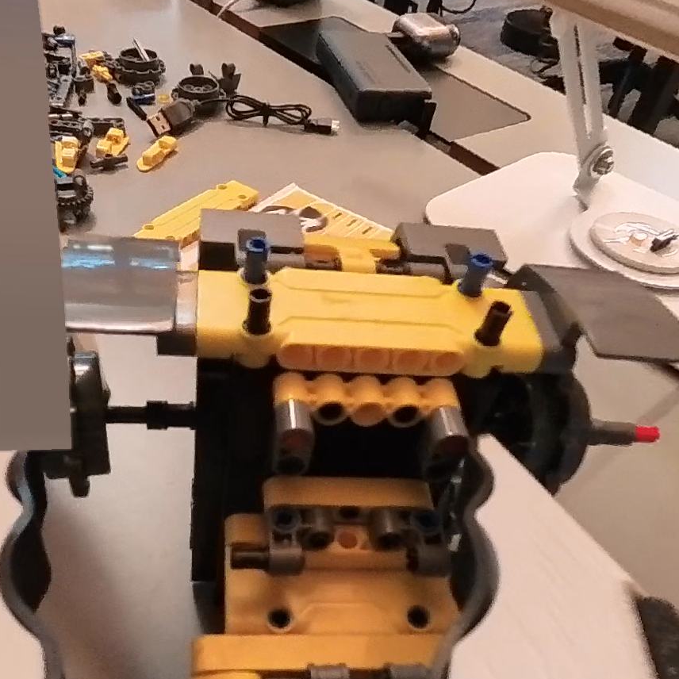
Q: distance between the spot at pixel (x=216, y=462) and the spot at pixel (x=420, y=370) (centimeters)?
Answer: Approximately 5.3cm.
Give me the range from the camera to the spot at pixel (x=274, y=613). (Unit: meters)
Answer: 0.132m or so.
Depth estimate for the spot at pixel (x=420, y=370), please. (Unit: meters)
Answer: The camera is 0.138m from the spot at pixel (x=420, y=370).
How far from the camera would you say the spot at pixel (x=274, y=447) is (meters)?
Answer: Its depth is about 0.130m.
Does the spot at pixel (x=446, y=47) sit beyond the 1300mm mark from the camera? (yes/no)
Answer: No.
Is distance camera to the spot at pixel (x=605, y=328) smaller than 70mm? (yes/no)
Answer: No.
